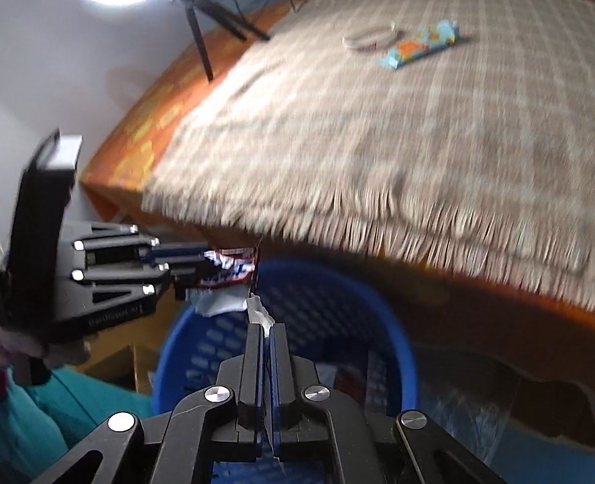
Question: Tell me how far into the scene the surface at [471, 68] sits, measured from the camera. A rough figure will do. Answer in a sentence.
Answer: The z-distance from the camera to the surface at [471, 68] is 0.22 metres.

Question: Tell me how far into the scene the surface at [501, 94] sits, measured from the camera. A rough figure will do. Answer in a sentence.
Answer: The z-distance from the camera to the surface at [501, 94] is 0.19 metres.

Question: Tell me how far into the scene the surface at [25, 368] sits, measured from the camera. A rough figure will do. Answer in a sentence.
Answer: The z-distance from the camera to the surface at [25, 368] is 0.16 metres.

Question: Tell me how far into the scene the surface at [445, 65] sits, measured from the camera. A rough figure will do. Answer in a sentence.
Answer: The z-distance from the camera to the surface at [445, 65] is 0.24 metres.

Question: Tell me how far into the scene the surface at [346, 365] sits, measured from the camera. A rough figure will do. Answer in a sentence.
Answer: The z-distance from the camera to the surface at [346, 365] is 0.40 metres.

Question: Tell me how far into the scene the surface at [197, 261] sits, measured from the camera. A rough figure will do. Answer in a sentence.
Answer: The z-distance from the camera to the surface at [197, 261] is 0.22 metres.

